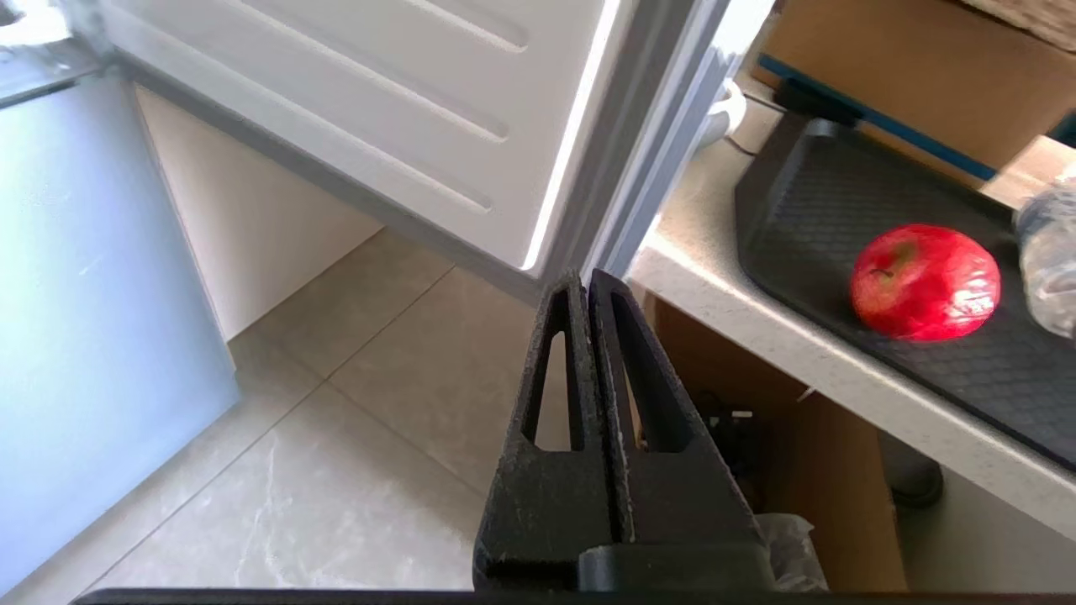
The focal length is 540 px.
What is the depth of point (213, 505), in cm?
96.2
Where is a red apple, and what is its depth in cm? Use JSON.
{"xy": [925, 281], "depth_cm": 33.5}
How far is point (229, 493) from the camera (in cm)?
97.9
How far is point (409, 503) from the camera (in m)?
1.04
